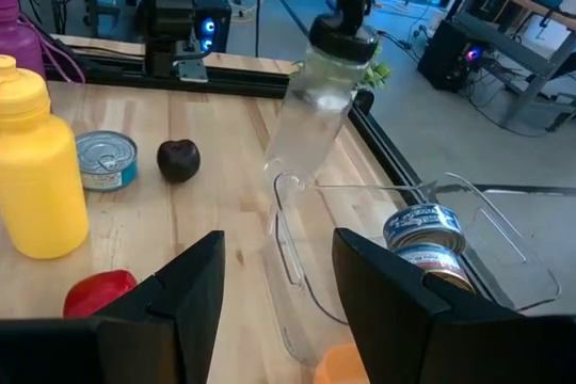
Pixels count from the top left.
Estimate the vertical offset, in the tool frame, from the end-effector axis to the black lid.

Target offset 6.7 cm up.

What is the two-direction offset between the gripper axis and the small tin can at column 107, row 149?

It's 19.4 cm left and 5.0 cm down in the gripper's frame.

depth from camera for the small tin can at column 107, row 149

About 43.4 cm.

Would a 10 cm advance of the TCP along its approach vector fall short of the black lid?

Yes

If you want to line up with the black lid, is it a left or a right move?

Easy: right.

